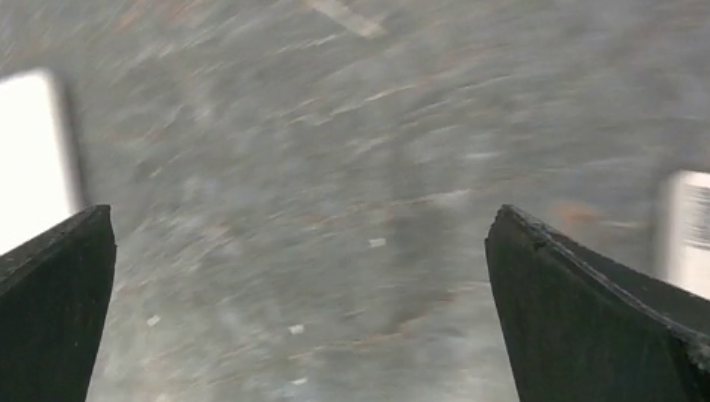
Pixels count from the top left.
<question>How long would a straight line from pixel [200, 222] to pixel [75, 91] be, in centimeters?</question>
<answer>A string stretched from pixel [200, 222] to pixel [75, 91] would measure 10.6cm.</answer>
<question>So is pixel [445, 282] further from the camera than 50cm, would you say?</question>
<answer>no</answer>
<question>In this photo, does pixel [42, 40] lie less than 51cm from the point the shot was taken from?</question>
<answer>yes</answer>
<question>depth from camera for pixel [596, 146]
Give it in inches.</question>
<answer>Pixel [596, 146] lies at roughly 12.8in from the camera.</answer>
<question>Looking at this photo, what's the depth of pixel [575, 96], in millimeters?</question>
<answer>The depth of pixel [575, 96] is 331mm.</answer>
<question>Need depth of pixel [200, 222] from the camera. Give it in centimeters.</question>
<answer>The camera sees pixel [200, 222] at a depth of 32.8cm.</answer>
